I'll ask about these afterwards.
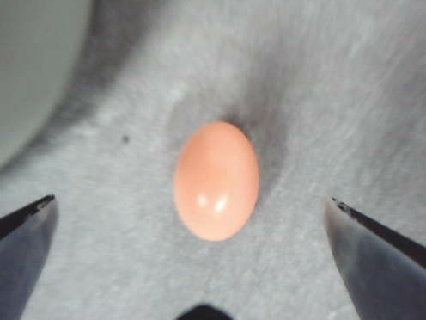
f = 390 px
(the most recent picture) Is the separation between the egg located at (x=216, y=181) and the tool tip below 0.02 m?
Nope
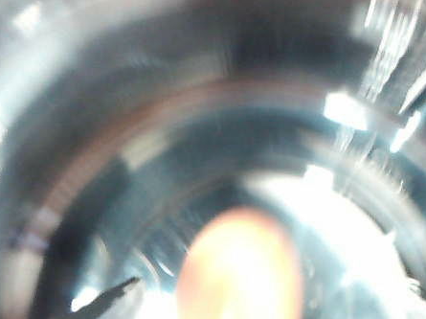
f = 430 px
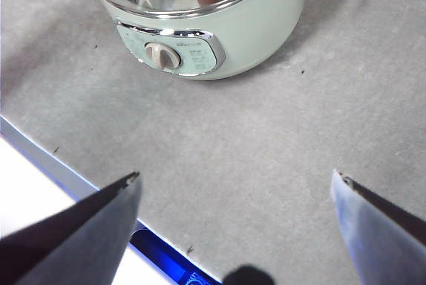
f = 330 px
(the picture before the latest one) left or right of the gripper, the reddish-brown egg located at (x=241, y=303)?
Left
